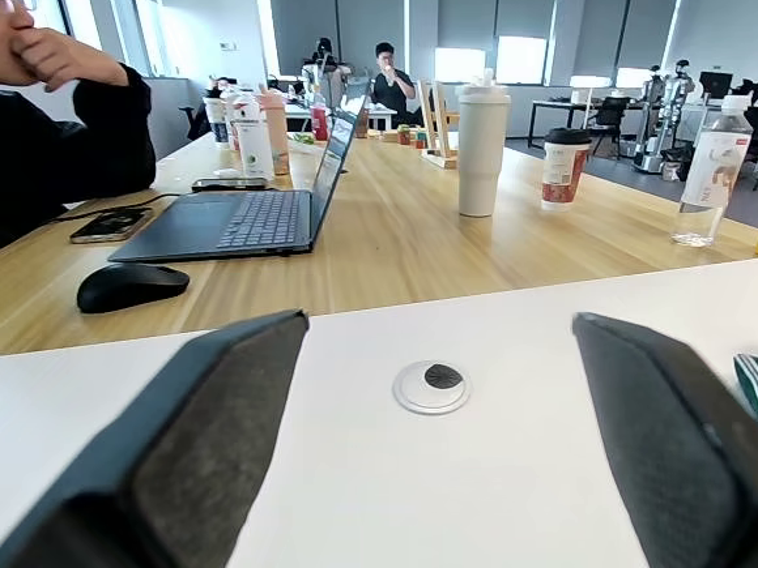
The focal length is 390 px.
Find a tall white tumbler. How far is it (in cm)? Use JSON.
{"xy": [482, 150], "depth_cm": 60.5}
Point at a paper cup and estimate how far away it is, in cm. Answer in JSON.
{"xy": [565, 169], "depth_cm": 64.7}
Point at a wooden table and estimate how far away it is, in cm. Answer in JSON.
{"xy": [391, 255], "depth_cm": 49.4}
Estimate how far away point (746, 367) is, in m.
0.285
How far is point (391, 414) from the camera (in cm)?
26.6
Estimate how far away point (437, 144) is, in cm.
106.2
